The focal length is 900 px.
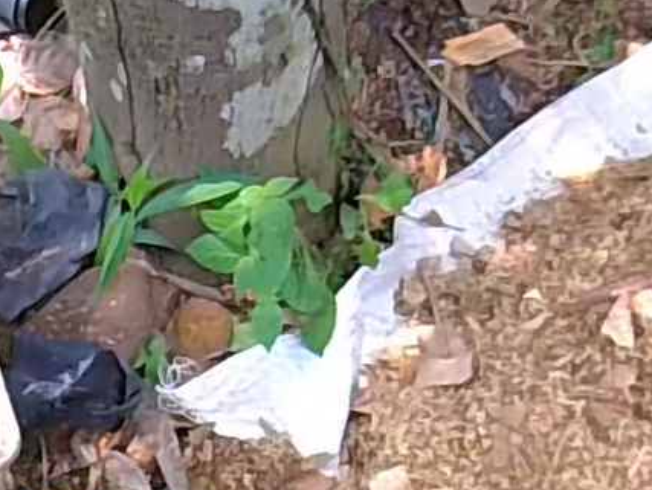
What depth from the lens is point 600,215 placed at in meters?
0.95

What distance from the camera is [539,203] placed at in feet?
3.29

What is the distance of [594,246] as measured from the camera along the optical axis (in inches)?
35.66

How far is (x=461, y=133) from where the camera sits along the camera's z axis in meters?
1.04

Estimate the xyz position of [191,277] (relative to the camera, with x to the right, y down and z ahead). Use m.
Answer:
(-0.144, 0.034, 0.953)

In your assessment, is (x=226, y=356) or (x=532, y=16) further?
(x=532, y=16)

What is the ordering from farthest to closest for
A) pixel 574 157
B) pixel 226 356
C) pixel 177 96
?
1. pixel 574 157
2. pixel 226 356
3. pixel 177 96

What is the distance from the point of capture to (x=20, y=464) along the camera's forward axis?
824 millimetres

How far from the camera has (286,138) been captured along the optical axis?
2.804 feet

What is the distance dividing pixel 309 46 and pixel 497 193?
306 millimetres

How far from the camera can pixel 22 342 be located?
0.76 meters

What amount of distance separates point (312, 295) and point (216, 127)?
6.75 inches

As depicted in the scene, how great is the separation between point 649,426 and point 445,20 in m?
0.51

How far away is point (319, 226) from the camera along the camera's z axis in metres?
0.96

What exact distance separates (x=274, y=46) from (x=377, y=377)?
340 mm

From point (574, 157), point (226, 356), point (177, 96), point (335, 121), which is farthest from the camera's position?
point (574, 157)

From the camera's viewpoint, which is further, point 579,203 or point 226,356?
point 579,203

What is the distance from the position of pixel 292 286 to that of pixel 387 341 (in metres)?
0.16

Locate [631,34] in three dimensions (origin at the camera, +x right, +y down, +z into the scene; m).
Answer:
(0.348, -0.246, 1.098)

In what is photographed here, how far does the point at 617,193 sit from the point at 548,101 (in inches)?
5.65

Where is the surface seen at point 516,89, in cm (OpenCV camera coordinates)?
(21.5, -18.0, 107.0)

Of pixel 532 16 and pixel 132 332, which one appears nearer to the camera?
pixel 132 332

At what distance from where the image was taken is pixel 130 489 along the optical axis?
81.4cm
